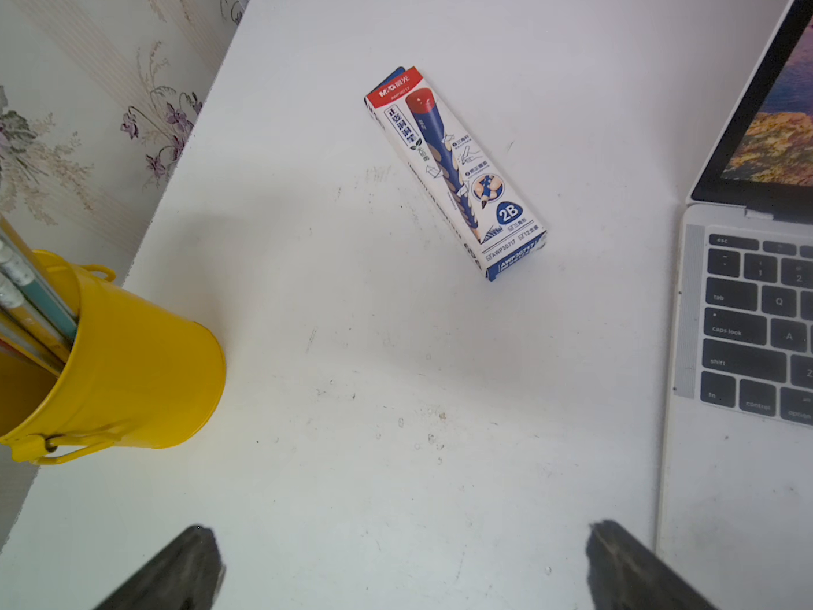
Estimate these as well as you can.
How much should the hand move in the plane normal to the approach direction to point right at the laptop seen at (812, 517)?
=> right by 20.8 cm, then down by 8.5 cm
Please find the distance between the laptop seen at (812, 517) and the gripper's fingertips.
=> approx. 23.5 cm
